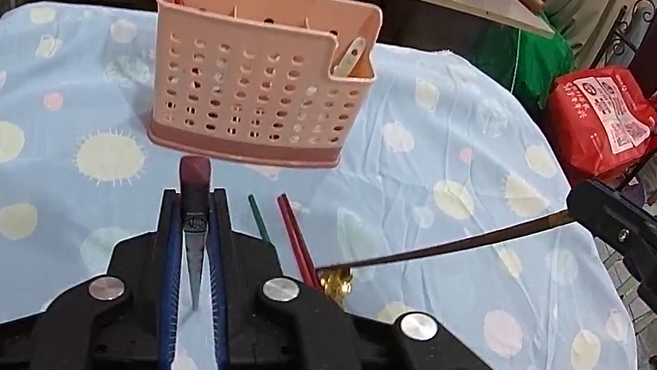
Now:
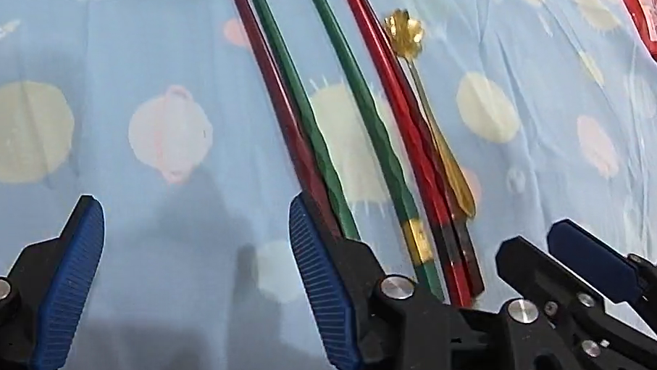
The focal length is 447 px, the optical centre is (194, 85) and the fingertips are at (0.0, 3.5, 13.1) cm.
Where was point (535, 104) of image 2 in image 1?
[446, 314]
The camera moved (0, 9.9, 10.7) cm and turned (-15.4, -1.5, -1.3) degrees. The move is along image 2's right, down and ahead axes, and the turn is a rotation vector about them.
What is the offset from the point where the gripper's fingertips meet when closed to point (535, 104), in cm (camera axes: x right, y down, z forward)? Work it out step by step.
In image 1: (446, 314)
Lens distortion: too large to triangulate
Depth ≈ 21.9 cm
Right of the camera ≈ 21.3 cm
Down from the camera ≈ 1.2 cm
From the fingertips = (right, down, depth) - fingertips = (21.3, 1.2, 21.9) - (0.0, 3.5, 13.1) = (21.3, -2.3, 8.8) cm
Would the fingertips close on that exact spot? no
